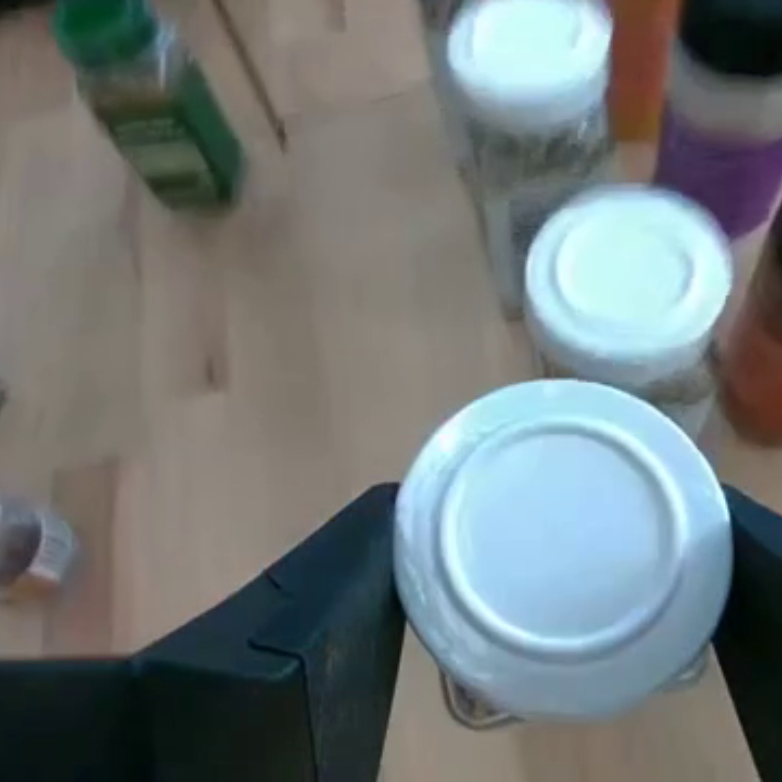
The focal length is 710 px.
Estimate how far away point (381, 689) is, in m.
0.084
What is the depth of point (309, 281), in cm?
29.7
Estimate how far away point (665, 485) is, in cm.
9.3
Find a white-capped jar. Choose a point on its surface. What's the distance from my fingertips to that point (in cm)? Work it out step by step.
Where the fingertips would meet: pixel (555, 512), depth ~ 10.9 cm
White-capped jar: pixel (563, 541), depth ~ 9.1 cm
Forward = object depth - fingertip depth = 9.1 - 10.9 = -1.8 cm
Right of the fingertips ~ -0.1 cm
Down from the fingertips ~ 0.1 cm
Distance = sqrt(forward**2 + right**2 + down**2) = sqrt((-1.8)**2 + (-0.1)**2 + 0.1**2) = 1.8 cm
